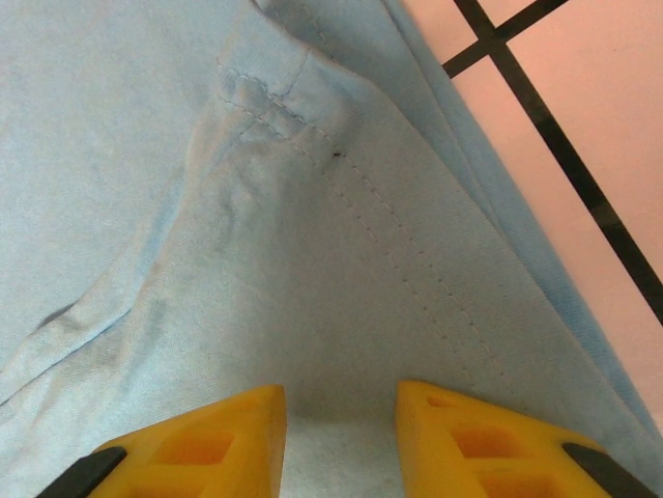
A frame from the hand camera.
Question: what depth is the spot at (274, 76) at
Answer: About 101 millimeters from the camera.

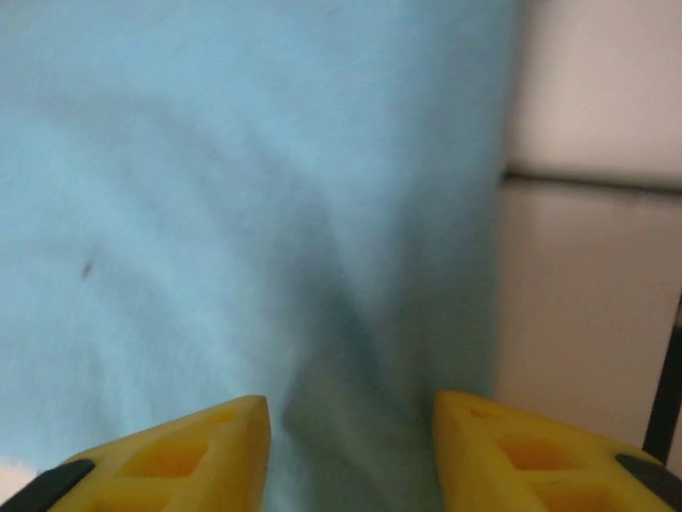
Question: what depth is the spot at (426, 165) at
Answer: About 99 millimeters from the camera.

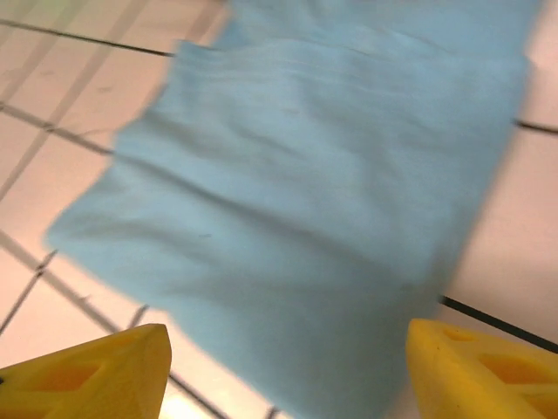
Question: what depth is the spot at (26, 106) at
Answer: About 344 millimeters from the camera.

